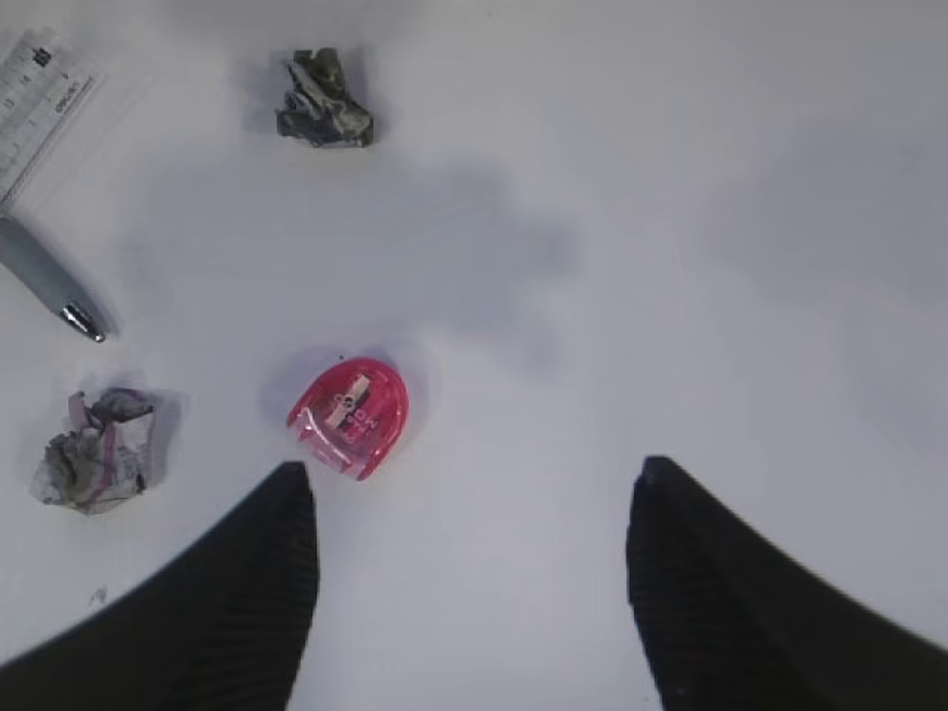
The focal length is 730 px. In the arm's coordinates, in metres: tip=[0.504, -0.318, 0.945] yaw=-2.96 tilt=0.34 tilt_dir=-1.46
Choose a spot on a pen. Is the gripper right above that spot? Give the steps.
Pen: at (24, 255)
Spot straight below the gripper: (451, 359)
Error right in the picture ≈ -0.151 m
Error up in the picture ≈ 0.039 m
Picture right, in the arm's axes = (cos(yaw), sin(yaw)) = (cos(-2.96), sin(-2.96)) = (-0.984, -0.181)
Picture up, in the arm's axes = (-sin(yaw), cos(yaw)) = (0.181, -0.984)
Move = error right · picture right + error up · picture up = -0.151 · (-0.984, -0.181) + 0.039 · (0.181, -0.984) = (0.156, -0.011) m
Target = tip + move = (0.504, -0.318) + (0.156, -0.011) = (0.660, -0.329) m
Distance to move = √(0.156² + (-0.011)²) = 0.156 m
Lined up (within 0.02 m)? 0.156 ≥ 0.02, so no
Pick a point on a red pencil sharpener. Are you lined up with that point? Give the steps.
Red pencil sharpener: at (347, 421)
Spot straight below the gripper: (451, 359)
Error right in the picture ≈ -0.037 m
Error up in the picture ≈ -0.020 m
Picture right, in the arm's axes = (cos(yaw), sin(yaw)) = (cos(-2.96), sin(-2.96)) = (-0.984, -0.181)
Picture up, in the arm's axes = (-sin(yaw), cos(yaw)) = (0.181, -0.984)
Move = error right · picture right + error up · picture up = -0.037 · (-0.984, -0.181) + (-0.020) · (0.181, -0.984) = (0.033, 0.026) m
Target = tip + move = (0.504, -0.318) + (0.033, 0.026) = (0.537, -0.292) m
Distance to move = √(0.033² + 0.026²) = 0.042 m
Lined up (within 0.02 m)? 0.042 ≥ 0.02, so no
